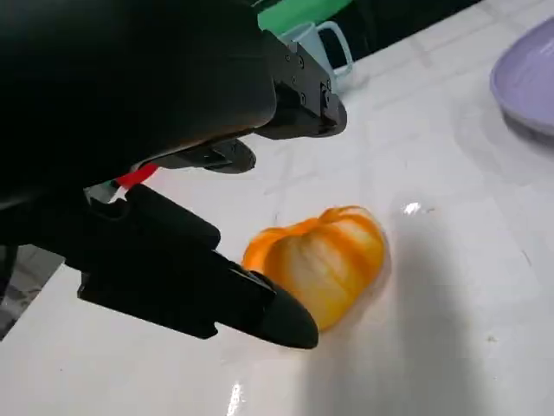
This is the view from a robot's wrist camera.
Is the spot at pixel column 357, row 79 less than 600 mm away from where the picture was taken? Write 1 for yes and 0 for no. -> 1
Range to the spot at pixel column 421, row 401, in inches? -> 6.2
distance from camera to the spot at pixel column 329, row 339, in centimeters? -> 20.7
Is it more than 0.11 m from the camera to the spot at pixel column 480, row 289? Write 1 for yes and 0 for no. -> 1
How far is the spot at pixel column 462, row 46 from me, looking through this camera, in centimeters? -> 38.5
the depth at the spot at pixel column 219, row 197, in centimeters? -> 42.8
